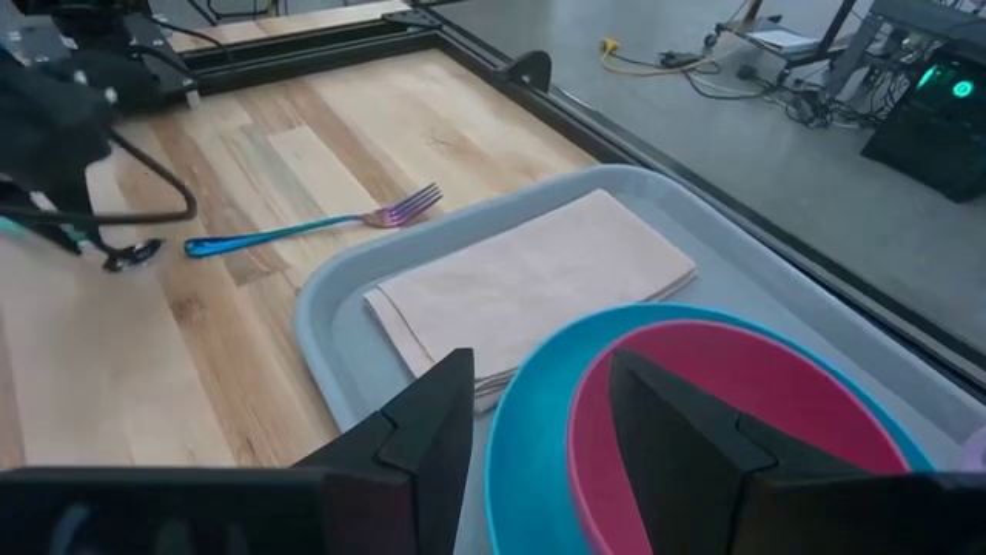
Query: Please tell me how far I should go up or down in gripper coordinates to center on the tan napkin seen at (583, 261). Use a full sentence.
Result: The TCP, moving up or down in gripper coordinates to center on the tan napkin seen at (583, 261), needs to go 73 mm down.
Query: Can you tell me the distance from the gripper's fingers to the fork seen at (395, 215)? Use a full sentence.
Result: The distance separating the fork seen at (395, 215) from the fingertips is 341 mm.
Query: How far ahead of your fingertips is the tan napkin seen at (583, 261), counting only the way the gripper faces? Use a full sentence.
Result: Along the gripper's pointing direction, the tan napkin seen at (583, 261) lies ahead of the fingertips by 289 mm.
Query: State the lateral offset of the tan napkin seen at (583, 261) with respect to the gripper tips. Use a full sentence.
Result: The left/right gap between the gripper fingers and the tan napkin seen at (583, 261) measures 59 mm to the right.
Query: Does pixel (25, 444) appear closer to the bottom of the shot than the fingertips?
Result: Yes.
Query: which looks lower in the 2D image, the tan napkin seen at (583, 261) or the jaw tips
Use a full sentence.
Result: In the 2D image, the jaw tips appear lower than the tan napkin seen at (583, 261).
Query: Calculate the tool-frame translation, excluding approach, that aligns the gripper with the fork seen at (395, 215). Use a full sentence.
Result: To center the fork seen at (395, 215) on the tool axis, the gripper moves 97 mm to the left and 43 mm down.
